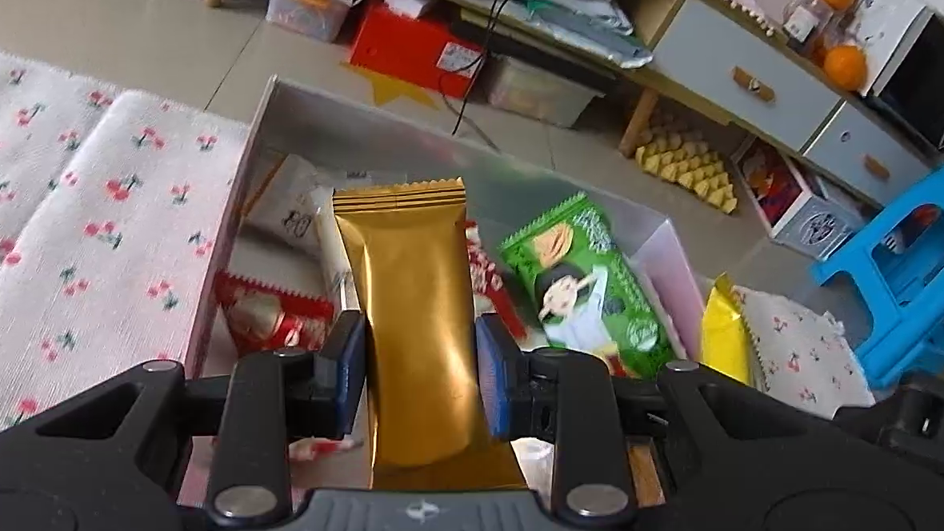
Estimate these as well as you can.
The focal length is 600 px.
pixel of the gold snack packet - x=414, y=317
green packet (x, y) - x=586, y=285
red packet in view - yep
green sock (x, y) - no green sock in this image
